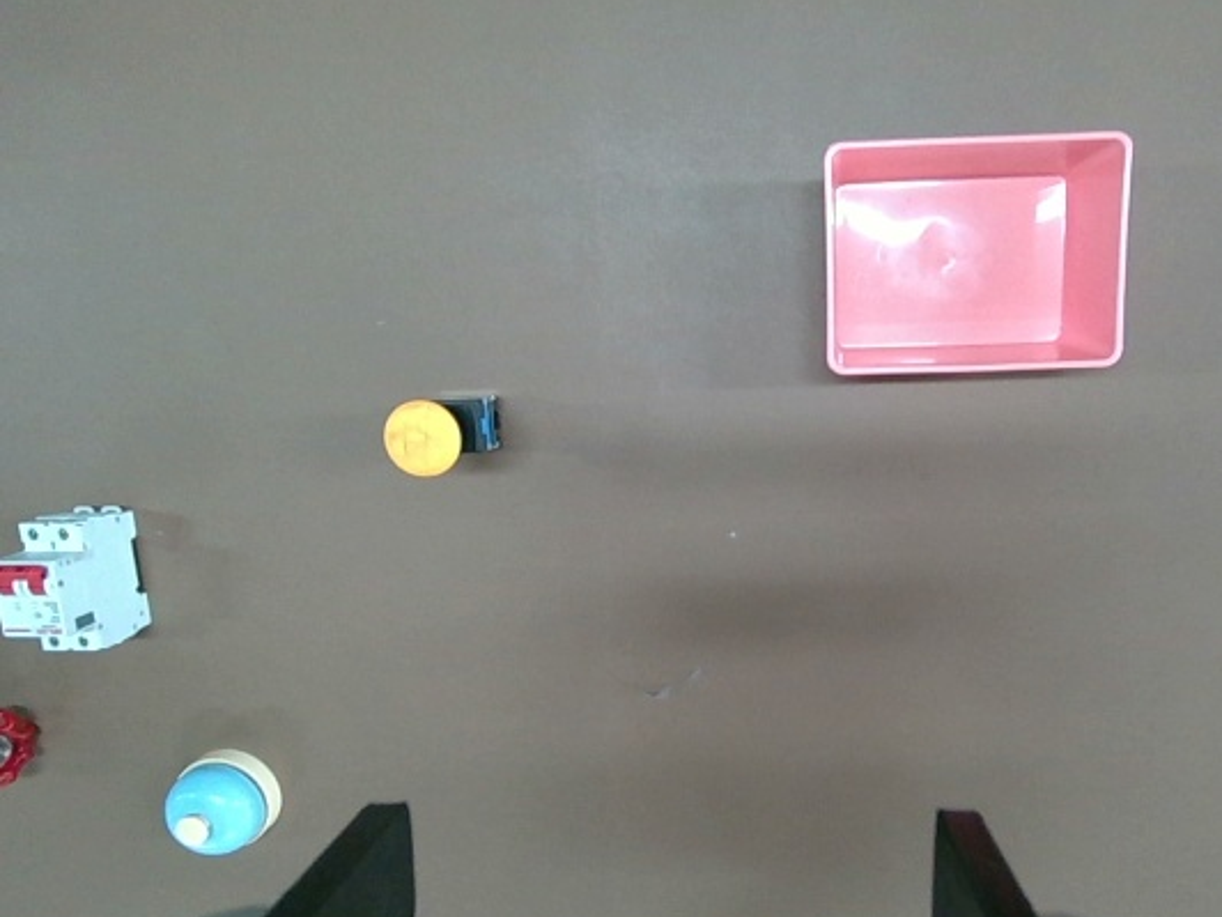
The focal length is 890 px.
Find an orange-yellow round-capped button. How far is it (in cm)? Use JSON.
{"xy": [421, 435], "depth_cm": 44.5}
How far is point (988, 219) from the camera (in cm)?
48.8
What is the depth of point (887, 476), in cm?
52.2
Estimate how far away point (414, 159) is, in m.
0.491
